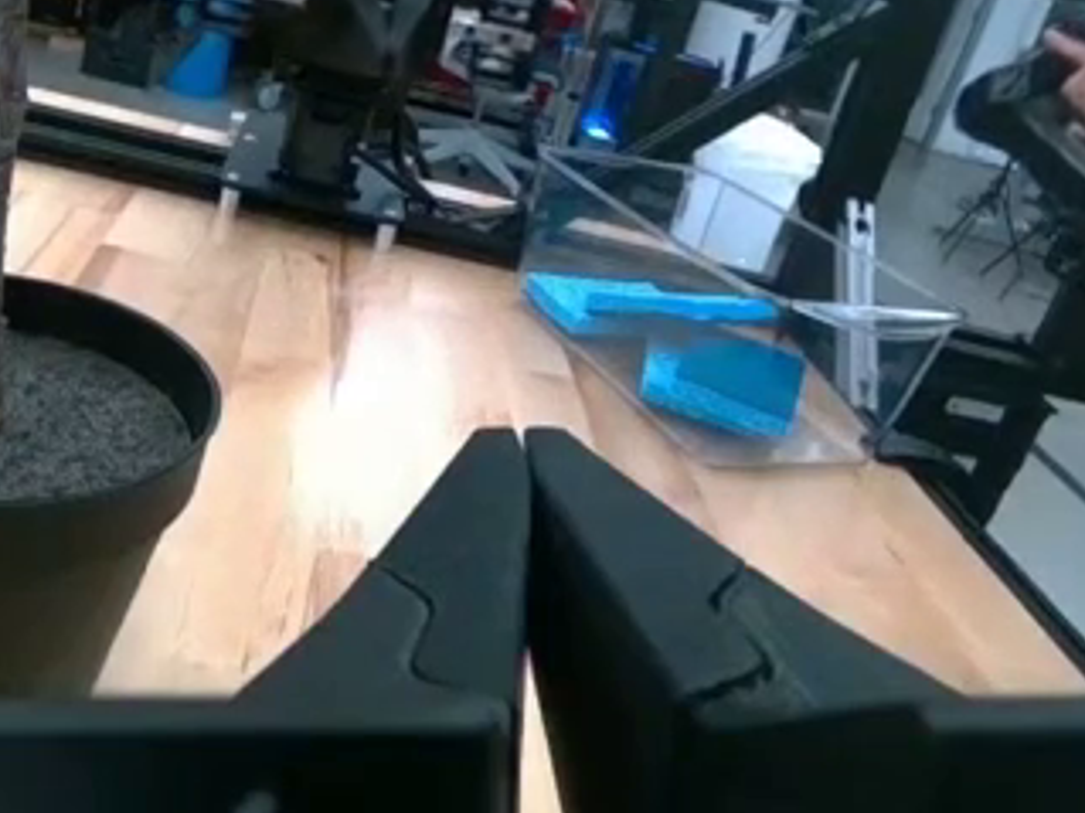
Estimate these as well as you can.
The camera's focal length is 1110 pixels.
breadth of the blue sponge near column 726, row 382: 4.9 cm.
viewer distance to the blue sponge near column 726, row 382: 60.4 cm.
